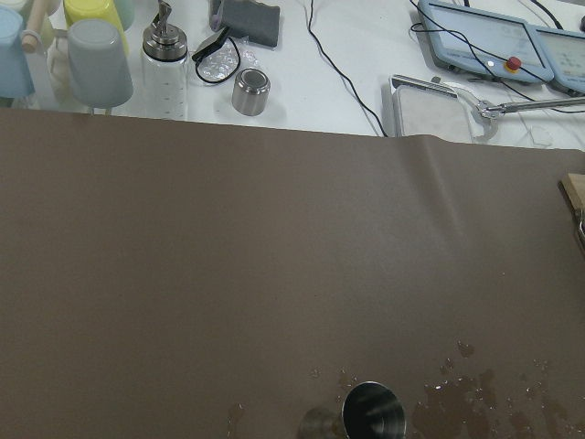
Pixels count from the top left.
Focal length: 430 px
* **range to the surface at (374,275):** 0.485m
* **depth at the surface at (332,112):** 0.756m
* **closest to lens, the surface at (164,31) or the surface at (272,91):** the surface at (164,31)
